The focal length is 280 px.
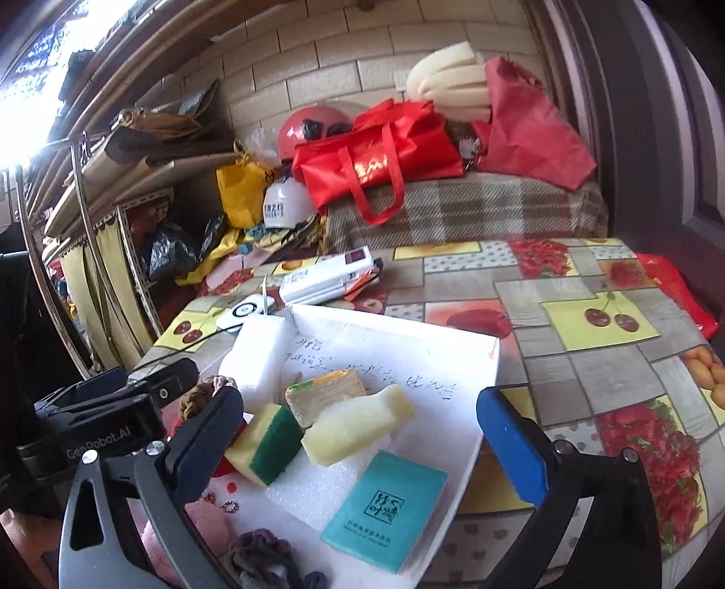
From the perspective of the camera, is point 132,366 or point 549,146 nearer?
point 549,146

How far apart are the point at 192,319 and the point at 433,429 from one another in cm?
43.4

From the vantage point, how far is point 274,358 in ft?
0.719

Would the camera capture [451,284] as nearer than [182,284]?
Yes

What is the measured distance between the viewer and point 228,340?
367 mm

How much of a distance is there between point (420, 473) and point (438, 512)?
28 mm

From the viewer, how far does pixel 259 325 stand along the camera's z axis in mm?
239

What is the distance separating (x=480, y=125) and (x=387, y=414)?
76.0 cm

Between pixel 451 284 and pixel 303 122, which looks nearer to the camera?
pixel 451 284

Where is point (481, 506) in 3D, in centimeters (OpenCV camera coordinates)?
(7.9, 12.9, 13.4)

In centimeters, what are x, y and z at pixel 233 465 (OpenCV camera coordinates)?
(-9.2, 11.6, 16.5)

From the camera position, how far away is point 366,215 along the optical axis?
622 mm

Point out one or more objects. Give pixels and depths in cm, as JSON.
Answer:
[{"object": "pale yellow foam wedge", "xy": [358, 424], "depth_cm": 13.6}, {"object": "yellow tissue pack", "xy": [326, 394], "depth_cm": 17.2}, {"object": "teal tissue packet", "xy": [385, 510], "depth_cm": 12.3}]

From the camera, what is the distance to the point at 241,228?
0.862 meters

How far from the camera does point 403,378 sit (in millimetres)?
252

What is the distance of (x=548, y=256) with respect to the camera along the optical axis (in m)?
0.381

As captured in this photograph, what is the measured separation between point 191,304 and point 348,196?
0.430m

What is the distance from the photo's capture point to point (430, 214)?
61.0 centimetres
